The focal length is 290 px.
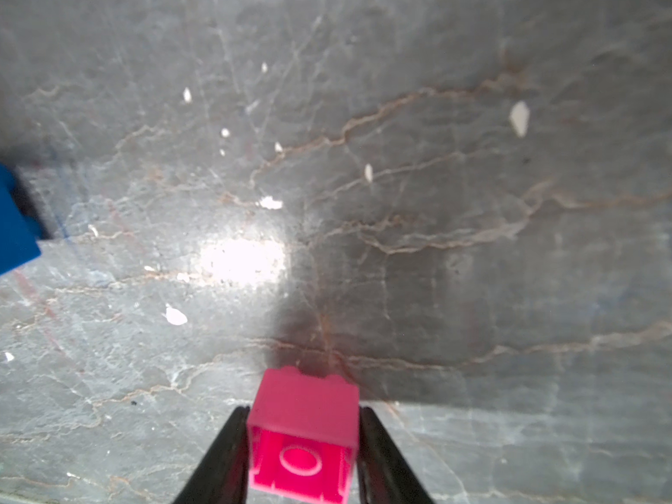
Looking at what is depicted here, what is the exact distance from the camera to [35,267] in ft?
0.316

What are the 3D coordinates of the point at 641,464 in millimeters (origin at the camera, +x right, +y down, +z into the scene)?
(99, 65, 106)

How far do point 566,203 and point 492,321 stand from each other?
0.110 ft

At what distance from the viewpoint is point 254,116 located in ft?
0.230

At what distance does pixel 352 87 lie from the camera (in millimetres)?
66

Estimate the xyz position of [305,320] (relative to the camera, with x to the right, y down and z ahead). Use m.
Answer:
(-0.011, 0.021, 0.094)

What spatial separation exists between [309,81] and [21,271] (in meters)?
0.124

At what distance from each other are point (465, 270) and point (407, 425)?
62 millimetres

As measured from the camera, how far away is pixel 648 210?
0.239ft

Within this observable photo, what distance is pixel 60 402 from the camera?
0.131 metres

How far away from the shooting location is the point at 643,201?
0.072 meters

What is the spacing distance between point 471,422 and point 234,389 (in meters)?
0.088

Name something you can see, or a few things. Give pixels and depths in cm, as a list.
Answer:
- pink brick (302, 447): 8.5 cm

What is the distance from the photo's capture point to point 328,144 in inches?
2.82

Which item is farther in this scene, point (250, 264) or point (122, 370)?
point (122, 370)

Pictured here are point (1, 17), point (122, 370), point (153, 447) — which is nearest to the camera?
point (1, 17)

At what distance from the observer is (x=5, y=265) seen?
0.077m

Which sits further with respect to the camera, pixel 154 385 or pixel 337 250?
pixel 154 385
